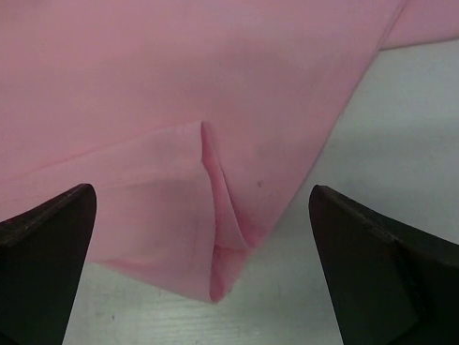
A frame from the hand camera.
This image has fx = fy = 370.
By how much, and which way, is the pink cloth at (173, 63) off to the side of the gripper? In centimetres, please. About 1.4 cm to the left, I think.
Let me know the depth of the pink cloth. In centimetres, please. About 22.1 cm.
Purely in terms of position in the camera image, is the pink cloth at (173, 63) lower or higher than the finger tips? In the camera image, the pink cloth at (173, 63) appears higher than the finger tips.
